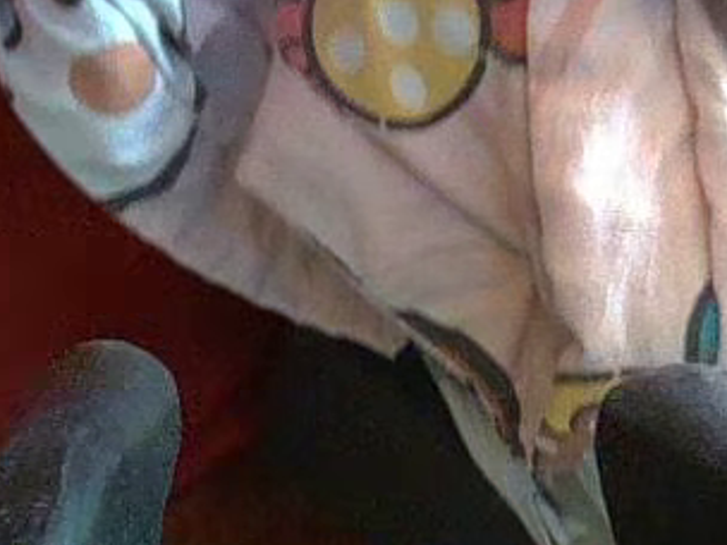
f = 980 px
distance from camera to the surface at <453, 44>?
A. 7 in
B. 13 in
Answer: B
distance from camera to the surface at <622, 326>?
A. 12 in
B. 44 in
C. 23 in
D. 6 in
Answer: A
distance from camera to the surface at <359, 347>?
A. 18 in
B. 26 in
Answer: A
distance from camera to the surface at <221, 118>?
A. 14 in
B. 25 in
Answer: A
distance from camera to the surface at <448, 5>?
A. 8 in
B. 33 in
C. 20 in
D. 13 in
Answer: D
